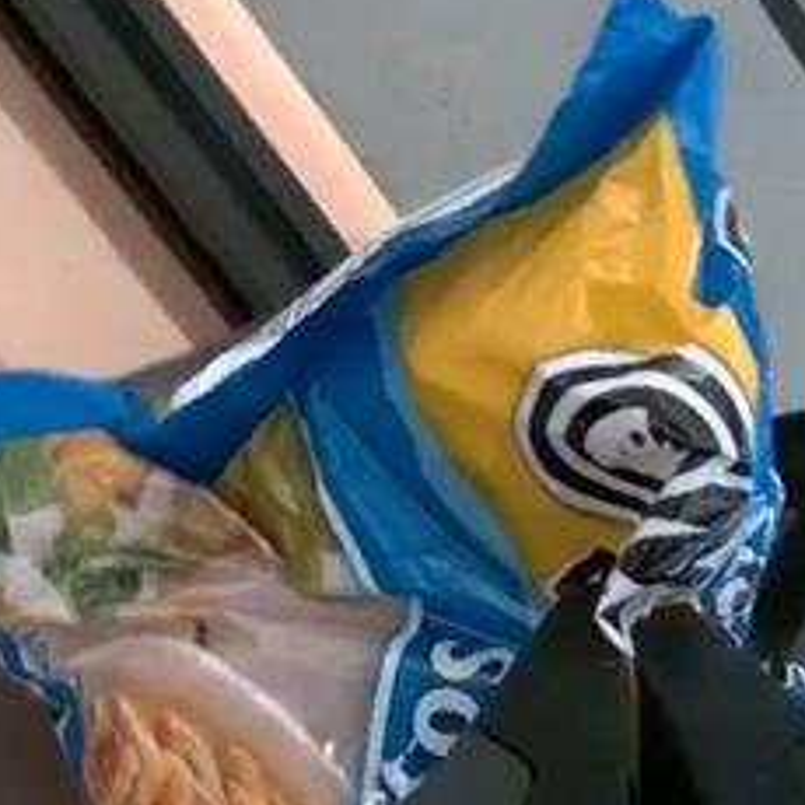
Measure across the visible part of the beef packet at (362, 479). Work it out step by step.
Real span: about 9.5 cm
Opposite edges: (2, 663), (750, 281)
Apparent span = sqrt((750 - 2)^2 + (663 - 281)^2) = 840 px
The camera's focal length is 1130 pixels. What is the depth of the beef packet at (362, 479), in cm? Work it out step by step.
Distance from the camera = focal length * real span / apparent span = 1130 * 9.5 / 840 = 12.8 cm
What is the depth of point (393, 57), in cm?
120.8
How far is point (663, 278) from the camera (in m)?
0.112
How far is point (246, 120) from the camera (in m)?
0.208
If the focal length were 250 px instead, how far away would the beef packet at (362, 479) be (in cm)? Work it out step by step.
Distance from the camera = focal length * real span / apparent span = 250 * 9.5 / 840 = 2.8 cm
